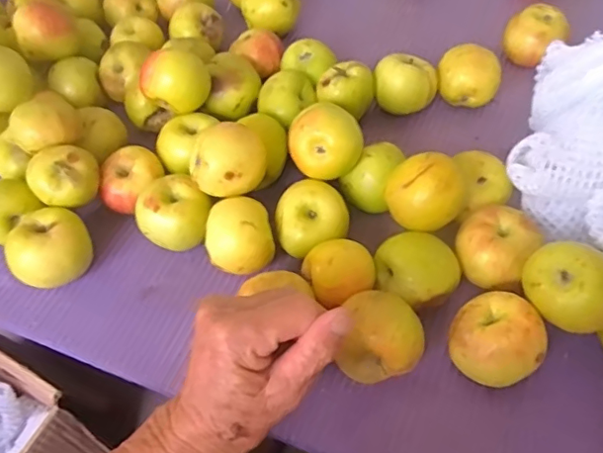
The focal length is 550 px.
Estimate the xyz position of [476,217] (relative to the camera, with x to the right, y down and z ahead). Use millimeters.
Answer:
(136, -7, 427)

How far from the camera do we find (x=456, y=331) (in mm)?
388

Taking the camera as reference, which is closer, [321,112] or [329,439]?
[329,439]

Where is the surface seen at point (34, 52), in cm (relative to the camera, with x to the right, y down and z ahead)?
(-27.8, -18.0, 56.9)

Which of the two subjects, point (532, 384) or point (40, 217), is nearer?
point (532, 384)

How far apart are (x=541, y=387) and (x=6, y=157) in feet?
1.600

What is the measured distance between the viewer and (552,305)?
0.370 metres

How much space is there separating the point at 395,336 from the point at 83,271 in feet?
0.868

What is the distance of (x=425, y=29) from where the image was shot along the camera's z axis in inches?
27.36

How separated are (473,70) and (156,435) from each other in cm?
43.4

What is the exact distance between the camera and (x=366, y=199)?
47.7cm

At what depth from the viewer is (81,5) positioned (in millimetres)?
652

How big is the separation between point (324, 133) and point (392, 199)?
0.246 feet

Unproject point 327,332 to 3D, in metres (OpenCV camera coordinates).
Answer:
(0.014, 0.055, 0.288)

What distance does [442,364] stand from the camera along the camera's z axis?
16.22 inches

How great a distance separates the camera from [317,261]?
1.373ft

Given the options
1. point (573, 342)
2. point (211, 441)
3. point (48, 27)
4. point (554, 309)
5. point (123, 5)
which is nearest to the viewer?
point (211, 441)

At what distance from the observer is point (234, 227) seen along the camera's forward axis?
0.426 m

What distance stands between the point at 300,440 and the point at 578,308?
0.679ft

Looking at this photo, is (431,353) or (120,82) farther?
(120,82)

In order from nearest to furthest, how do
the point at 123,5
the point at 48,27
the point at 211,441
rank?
the point at 211,441 < the point at 48,27 < the point at 123,5

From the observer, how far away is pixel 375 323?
0.364m

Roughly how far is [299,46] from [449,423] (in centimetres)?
38.4
